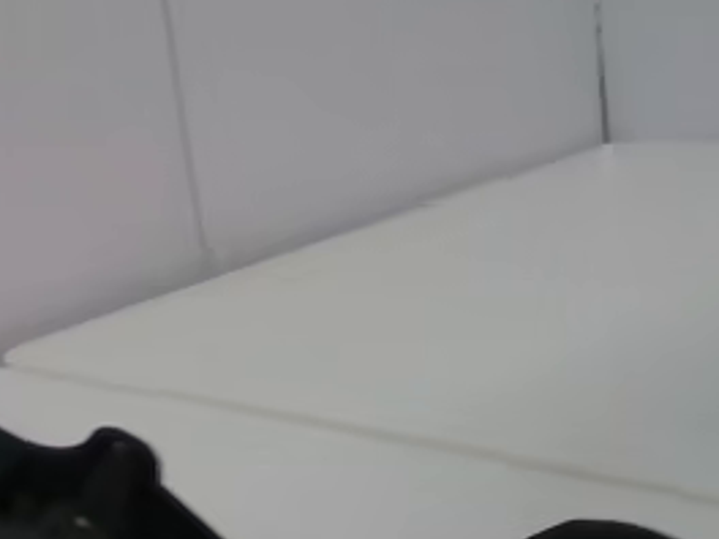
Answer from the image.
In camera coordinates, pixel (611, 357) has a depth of 78.4 centimetres.
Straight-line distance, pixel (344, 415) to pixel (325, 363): 9.5 centimetres.
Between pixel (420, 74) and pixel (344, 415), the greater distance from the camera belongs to pixel (420, 74).
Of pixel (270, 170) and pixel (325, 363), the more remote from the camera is pixel (270, 170).
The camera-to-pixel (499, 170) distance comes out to 126.4 centimetres.
